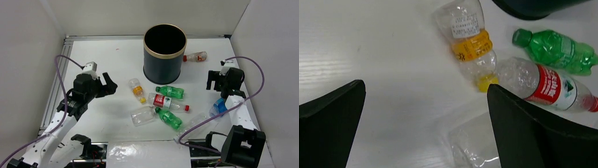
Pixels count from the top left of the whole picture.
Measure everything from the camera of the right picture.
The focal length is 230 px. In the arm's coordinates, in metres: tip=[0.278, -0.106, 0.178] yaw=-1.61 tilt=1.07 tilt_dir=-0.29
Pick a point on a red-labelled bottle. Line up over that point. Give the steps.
Red-labelled bottle: at (549, 88)
Spot straight below the gripper: (377, 88)
Error right in the picture ≈ 0.250 m
Error up in the picture ≈ 0.005 m
Picture right, in the arm's axes = (cos(yaw), sin(yaw)) = (cos(-1.61), sin(-1.61)) = (-0.039, -0.999)
Picture up, in the arm's axes = (-sin(yaw), cos(yaw)) = (0.999, -0.039)
Move = error right × picture right + error up × picture up = 0.250 × (-0.039, -0.999) + 0.005 × (0.999, -0.039) = (-0.005, -0.250) m
Goal = tip + move = (0.278, -0.106) + (-0.005, -0.250) = (0.273, -0.356) m
Length of the move = √((-0.005)² + (-0.250)²) = 0.250 m
Lined up before moving (within 0.02 m)? 0.250 ≥ 0.02, so no
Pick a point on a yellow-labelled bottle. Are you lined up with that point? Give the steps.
Yellow-labelled bottle: at (471, 44)
Spot straight below the gripper: (377, 88)
Error right in the picture ≈ 0.115 m
Error up in the picture ≈ 0.062 m
Picture right, in the arm's axes = (cos(yaw), sin(yaw)) = (cos(-1.61), sin(-1.61)) = (-0.039, -0.999)
Picture up, in the arm's axes = (-sin(yaw), cos(yaw)) = (0.999, -0.039)
Move = error right × picture right + error up × picture up = 0.115 × (-0.039, -0.999) + 0.062 × (0.999, -0.039) = (0.057, -0.117) m
Goal = tip + move = (0.278, -0.106) + (0.057, -0.117) = (0.335, -0.223) m
Length of the move = √(0.057² + (-0.117)²) = 0.130 m
Lined up (within 0.02 m)? 0.130 ≥ 0.02, so no
